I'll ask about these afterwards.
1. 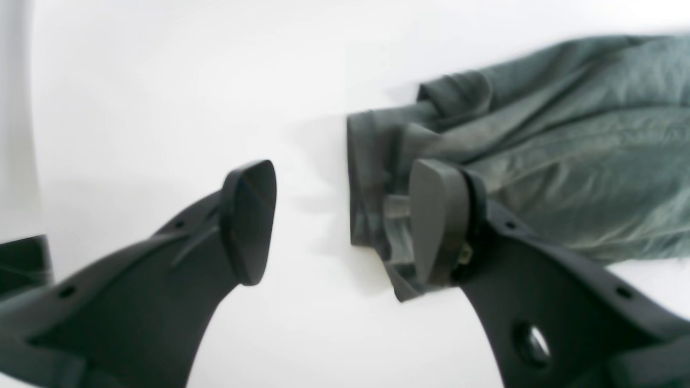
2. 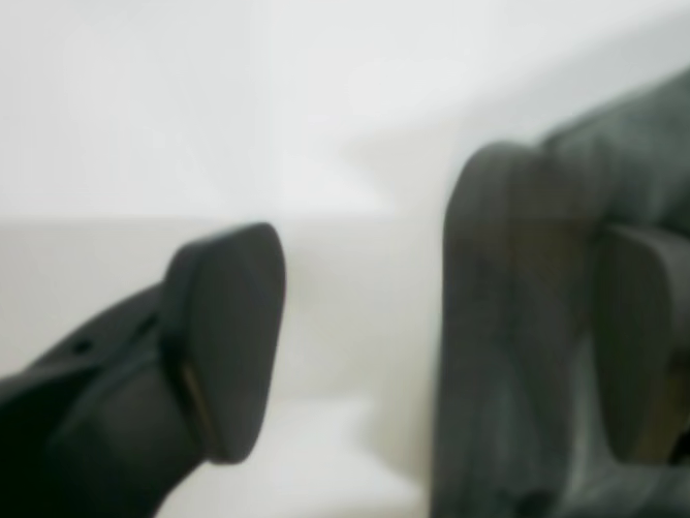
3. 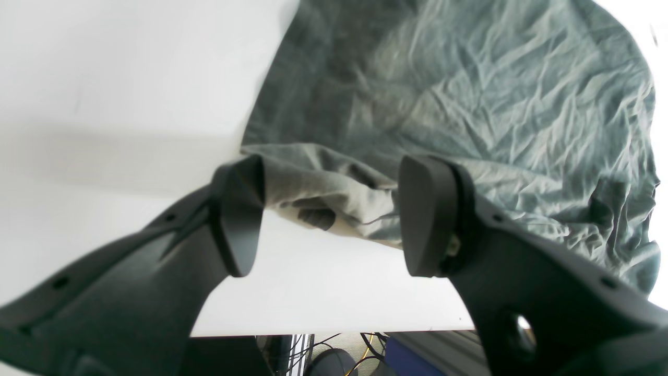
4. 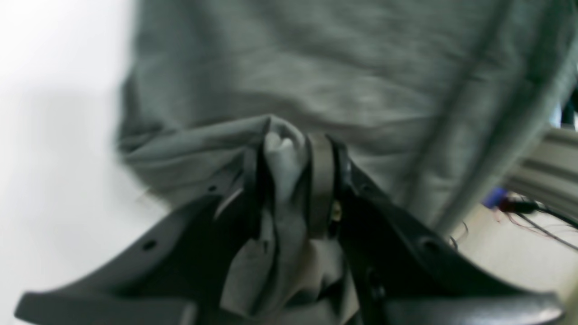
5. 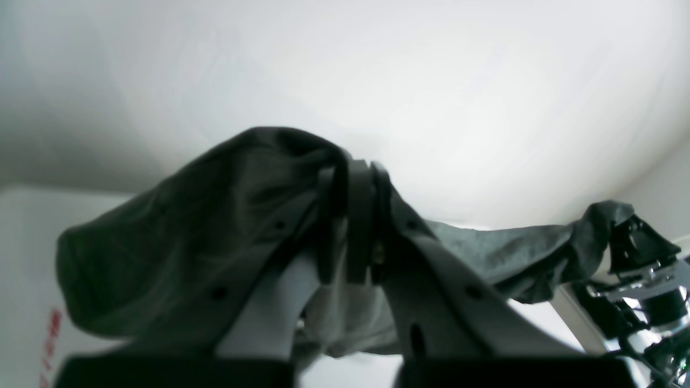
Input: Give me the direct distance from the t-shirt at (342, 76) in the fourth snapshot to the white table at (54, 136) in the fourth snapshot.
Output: 17.6 centimetres
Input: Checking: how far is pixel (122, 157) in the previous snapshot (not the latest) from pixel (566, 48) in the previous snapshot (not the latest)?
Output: About 27.5 centimetres apart.
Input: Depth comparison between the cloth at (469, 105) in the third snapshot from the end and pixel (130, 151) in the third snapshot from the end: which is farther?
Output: The cloth at (469, 105) in the third snapshot from the end is deeper.
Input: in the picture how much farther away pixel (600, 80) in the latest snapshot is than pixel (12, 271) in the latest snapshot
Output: It's 29.5 centimetres deeper.
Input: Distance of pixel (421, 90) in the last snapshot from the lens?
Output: Pixel (421, 90) in the last snapshot sits about 58.6 centimetres away.
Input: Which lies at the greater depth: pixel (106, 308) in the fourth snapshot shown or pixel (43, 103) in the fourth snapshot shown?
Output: The farther one is pixel (43, 103) in the fourth snapshot shown.
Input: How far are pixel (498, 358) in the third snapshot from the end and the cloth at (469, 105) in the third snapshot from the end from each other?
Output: 24.9 centimetres or so.
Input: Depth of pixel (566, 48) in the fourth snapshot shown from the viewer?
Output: Maybe 14.2 centimetres.
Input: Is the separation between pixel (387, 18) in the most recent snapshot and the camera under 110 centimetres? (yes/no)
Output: yes
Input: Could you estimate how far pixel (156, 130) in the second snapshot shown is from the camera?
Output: Looks like 11.5 centimetres.
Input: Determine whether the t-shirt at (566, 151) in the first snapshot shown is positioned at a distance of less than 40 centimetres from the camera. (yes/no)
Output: yes
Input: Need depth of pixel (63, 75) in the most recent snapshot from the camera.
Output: That's 41.8 centimetres.
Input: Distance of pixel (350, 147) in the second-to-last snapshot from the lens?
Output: That's 15.9 centimetres.
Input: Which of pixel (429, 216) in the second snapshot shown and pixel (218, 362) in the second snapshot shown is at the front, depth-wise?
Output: Pixel (218, 362) in the second snapshot shown is the nearer one.
